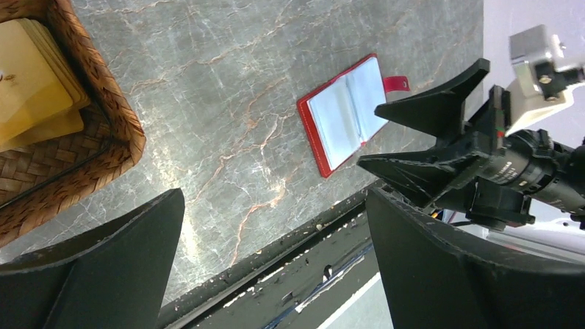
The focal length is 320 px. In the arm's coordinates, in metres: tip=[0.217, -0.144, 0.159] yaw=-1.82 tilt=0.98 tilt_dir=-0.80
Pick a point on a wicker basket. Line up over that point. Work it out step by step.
Wicker basket: pixel (23, 183)
Going straight down, the gripper lands at: (165, 161)
Gap right in the image ≈ -0.095 m
Gap up in the image ≈ -0.008 m
Image right, in the arm's axes = (cos(yaw), sin(yaw)) = (cos(-1.82), sin(-1.82)) = (-0.247, -0.969)
Image up, in the arm's axes = (-sin(yaw), cos(yaw)) = (0.969, -0.247)
Move = gap right × image right + gap up × image up = -0.095 × (-0.247, -0.969) + (-0.008) × (0.969, -0.247) = (0.016, 0.094) m
Target = tip + move = (0.217, -0.144) + (0.016, 0.094) = (0.233, -0.050) m
Length of the move = √(0.016² + 0.094²) = 0.095 m
Already lined up (within 0.02 m)? 0.095 ≥ 0.02, so no
